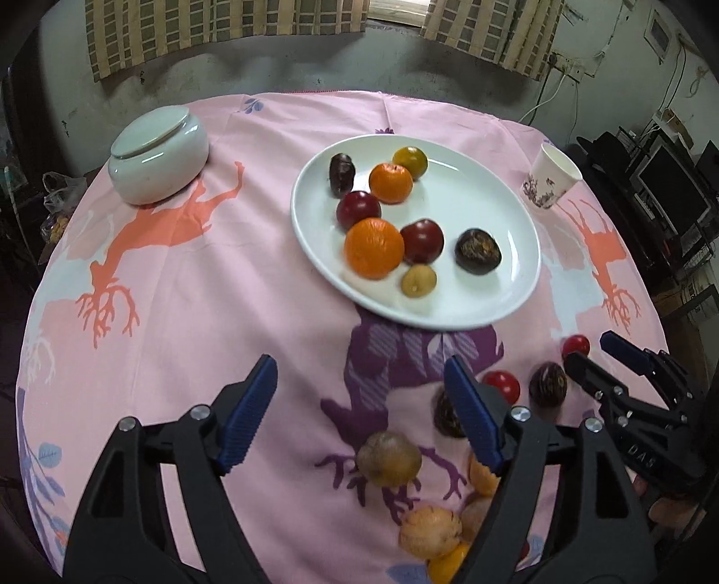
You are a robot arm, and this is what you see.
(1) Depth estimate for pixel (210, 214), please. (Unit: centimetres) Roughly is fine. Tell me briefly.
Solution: Maybe 25cm.
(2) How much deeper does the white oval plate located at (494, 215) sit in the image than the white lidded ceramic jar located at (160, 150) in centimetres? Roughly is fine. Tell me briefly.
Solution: by 8cm
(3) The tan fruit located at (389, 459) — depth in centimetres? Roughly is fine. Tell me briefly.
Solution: 14cm or so.
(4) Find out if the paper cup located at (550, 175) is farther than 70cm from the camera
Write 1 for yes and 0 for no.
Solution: 0
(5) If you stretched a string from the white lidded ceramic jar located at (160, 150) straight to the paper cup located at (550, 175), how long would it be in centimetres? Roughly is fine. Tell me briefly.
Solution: Roughly 46cm in a straight line.
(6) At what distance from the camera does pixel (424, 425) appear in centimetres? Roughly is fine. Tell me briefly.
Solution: Roughly 18cm from the viewpoint.
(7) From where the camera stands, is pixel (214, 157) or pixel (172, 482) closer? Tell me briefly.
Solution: Closer: pixel (172, 482)
